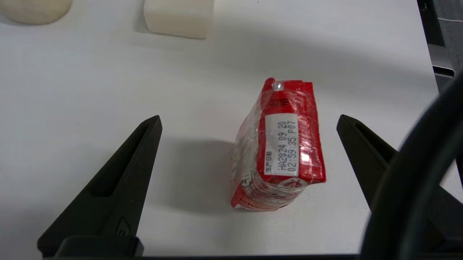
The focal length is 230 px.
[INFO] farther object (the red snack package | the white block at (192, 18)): the white block
